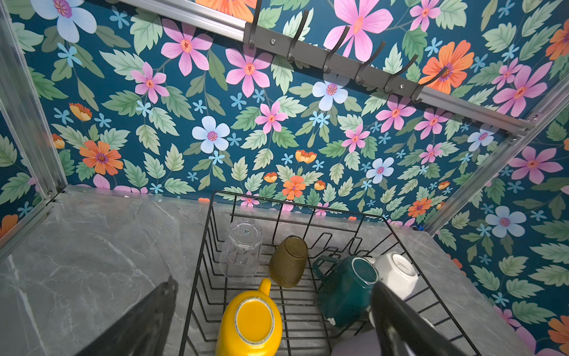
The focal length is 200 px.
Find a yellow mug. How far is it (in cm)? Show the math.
Pixel: (249, 335)
Endpoints: (222, 317), (281, 317)
Size in pixels = 281 - 222 = 59 px
Actual size ≈ 7.6 cm
Distance from the camera = focal length × actual size / size in pixels = 200 × 7.6 / 59 = 25.8 cm
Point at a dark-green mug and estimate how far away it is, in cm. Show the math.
Pixel: (344, 292)
Endpoints: (345, 258), (345, 326)
Size in pixels = 326 - 258 = 68 px
Actual size ≈ 11.7 cm
Distance from the camera = focal length × actual size / size in pixels = 200 × 11.7 / 68 = 34.4 cm
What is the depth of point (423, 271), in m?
0.582
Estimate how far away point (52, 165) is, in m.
0.459
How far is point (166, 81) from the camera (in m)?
0.409
